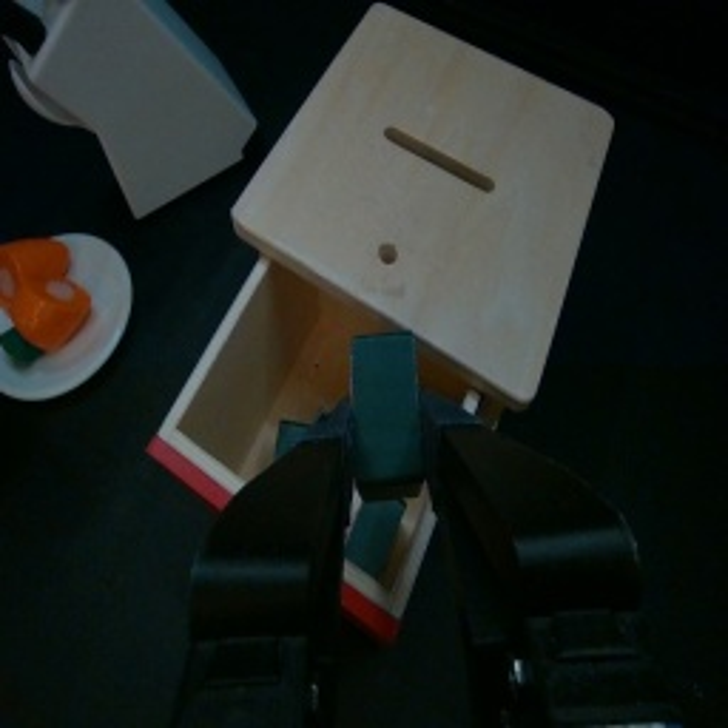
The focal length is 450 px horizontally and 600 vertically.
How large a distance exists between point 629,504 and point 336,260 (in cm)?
22.5

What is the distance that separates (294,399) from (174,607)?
0.382ft

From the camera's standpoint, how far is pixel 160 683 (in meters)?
0.243

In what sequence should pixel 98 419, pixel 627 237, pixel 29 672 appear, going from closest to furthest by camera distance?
pixel 29 672 → pixel 98 419 → pixel 627 237

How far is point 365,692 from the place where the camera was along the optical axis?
0.243m

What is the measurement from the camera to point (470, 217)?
217 mm

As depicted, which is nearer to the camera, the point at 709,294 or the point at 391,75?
the point at 391,75

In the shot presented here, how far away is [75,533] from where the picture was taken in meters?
0.273

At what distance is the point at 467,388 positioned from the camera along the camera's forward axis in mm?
221

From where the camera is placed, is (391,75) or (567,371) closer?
(391,75)

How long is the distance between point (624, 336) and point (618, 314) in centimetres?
1.5

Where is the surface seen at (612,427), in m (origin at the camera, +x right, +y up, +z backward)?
(0.169, -0.034, -0.305)

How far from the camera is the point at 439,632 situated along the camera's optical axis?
255 mm

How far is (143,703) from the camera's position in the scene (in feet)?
0.787

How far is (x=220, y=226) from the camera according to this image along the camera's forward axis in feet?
1.205

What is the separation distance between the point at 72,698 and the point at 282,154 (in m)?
0.246

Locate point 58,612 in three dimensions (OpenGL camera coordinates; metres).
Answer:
(-0.179, -0.109, -0.256)

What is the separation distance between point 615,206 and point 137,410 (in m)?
0.400

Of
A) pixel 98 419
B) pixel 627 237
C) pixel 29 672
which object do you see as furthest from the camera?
pixel 627 237

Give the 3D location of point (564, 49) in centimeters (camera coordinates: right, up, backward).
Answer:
(20.4, 24.1, -45.5)

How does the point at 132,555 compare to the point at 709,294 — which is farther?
the point at 709,294

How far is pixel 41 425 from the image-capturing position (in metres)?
0.300

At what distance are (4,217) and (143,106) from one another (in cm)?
16.2
